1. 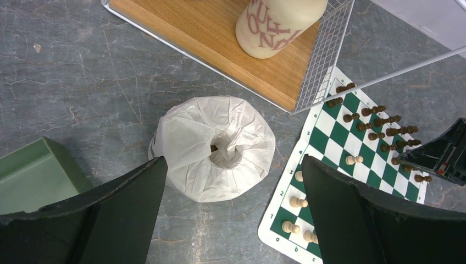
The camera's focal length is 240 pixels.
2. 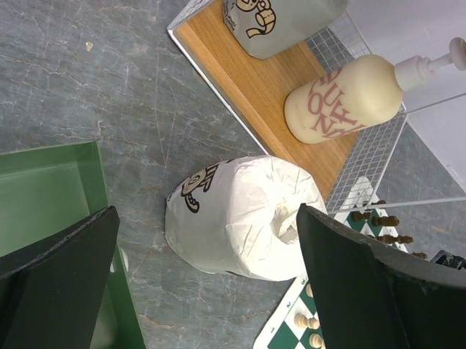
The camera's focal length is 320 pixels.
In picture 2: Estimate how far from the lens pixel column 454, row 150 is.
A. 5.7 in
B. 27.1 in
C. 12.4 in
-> B. 27.1 in
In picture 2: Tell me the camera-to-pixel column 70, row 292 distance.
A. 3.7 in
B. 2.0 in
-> A. 3.7 in
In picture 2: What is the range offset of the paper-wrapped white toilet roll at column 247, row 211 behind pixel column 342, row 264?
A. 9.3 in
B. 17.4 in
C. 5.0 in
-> C. 5.0 in
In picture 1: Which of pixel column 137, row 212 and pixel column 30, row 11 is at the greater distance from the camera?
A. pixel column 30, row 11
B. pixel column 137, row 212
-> A. pixel column 30, row 11
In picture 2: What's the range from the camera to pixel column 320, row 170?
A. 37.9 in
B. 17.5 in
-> B. 17.5 in
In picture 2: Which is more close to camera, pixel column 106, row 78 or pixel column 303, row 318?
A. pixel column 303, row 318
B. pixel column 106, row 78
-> B. pixel column 106, row 78
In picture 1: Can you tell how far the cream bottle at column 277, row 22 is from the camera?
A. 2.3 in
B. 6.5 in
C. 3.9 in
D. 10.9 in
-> D. 10.9 in
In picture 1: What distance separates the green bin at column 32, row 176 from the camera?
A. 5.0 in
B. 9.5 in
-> B. 9.5 in
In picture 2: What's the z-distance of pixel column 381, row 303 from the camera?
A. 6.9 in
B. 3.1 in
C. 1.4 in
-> B. 3.1 in
